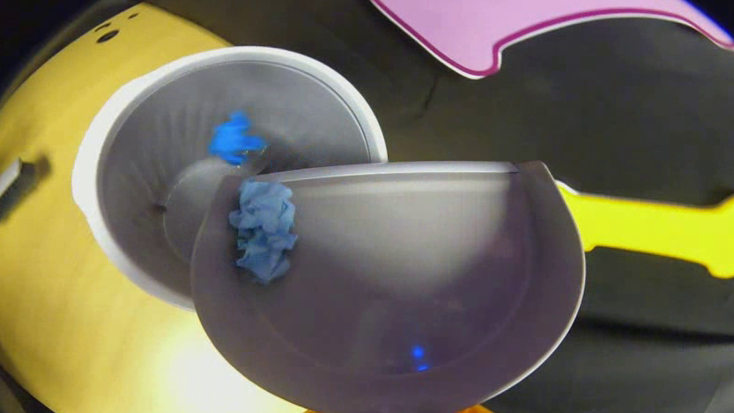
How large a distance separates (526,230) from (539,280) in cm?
3.7

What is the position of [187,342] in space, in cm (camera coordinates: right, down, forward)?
(-24.4, 18.5, 29.7)

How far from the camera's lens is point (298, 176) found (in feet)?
0.615

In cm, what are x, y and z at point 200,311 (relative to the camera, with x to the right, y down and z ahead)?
(-8.2, 5.2, 11.7)

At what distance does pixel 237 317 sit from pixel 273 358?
0.108 ft

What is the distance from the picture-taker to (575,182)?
0.254 m

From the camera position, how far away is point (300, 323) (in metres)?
0.149

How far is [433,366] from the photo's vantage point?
128 mm

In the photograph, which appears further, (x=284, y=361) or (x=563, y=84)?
(x=563, y=84)

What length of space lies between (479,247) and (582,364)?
515 millimetres

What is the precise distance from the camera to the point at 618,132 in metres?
0.188

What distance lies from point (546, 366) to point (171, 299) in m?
0.631

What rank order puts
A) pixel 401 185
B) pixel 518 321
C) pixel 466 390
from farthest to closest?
pixel 401 185 > pixel 518 321 > pixel 466 390

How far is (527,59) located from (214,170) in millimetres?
348

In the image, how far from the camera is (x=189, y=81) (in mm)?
202

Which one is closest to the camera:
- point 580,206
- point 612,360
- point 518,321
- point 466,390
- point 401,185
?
point 466,390

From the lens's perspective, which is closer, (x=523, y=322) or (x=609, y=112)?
(x=523, y=322)

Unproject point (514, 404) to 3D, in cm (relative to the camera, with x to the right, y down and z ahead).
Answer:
(32.0, 46.9, 43.7)

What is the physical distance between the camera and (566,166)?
25.0 cm

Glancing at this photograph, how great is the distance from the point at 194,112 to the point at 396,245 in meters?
0.251

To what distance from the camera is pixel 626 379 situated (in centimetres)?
31.0

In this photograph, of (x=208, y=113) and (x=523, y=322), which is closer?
(x=523, y=322)

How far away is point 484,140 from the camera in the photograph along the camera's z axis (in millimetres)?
298
